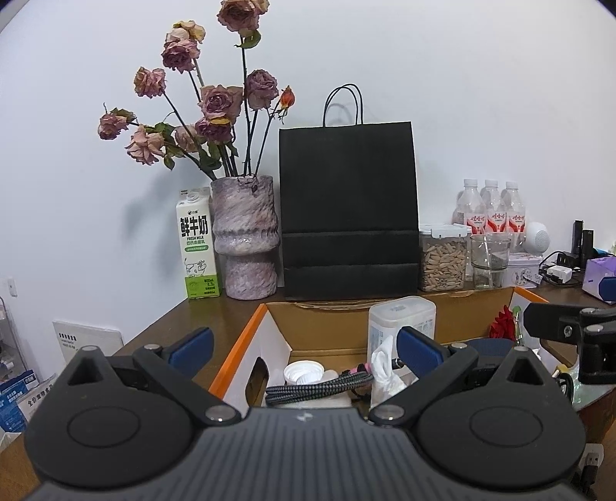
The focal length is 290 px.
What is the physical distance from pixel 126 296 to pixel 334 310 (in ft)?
2.314

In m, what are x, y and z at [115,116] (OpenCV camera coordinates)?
(-0.382, -0.284, 0.432)

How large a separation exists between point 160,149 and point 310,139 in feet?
0.921

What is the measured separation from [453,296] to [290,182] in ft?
1.145

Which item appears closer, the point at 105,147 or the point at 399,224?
the point at 399,224

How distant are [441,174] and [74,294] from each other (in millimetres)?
1189

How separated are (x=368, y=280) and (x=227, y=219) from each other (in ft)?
0.954

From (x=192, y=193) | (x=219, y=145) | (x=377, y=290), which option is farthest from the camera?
(x=192, y=193)

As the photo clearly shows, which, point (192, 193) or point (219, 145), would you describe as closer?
point (219, 145)

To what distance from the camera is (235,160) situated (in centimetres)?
56.0

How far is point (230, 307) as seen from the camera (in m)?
0.540

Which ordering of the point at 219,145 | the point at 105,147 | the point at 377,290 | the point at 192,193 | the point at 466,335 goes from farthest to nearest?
1. the point at 105,147
2. the point at 192,193
3. the point at 377,290
4. the point at 219,145
5. the point at 466,335

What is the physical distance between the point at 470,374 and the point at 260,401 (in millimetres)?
183

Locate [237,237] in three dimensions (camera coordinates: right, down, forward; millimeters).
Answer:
(-129, -38, 535)

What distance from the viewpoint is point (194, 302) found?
572 mm

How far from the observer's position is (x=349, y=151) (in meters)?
0.505

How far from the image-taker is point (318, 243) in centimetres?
53.7

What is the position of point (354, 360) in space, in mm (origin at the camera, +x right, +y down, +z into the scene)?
(58, 122, 324)

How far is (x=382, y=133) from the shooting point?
486mm

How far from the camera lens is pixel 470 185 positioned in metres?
0.551

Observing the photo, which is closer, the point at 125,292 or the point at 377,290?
the point at 377,290

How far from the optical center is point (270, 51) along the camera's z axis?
56.7 cm

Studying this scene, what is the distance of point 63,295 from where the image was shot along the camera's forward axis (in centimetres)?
78.1
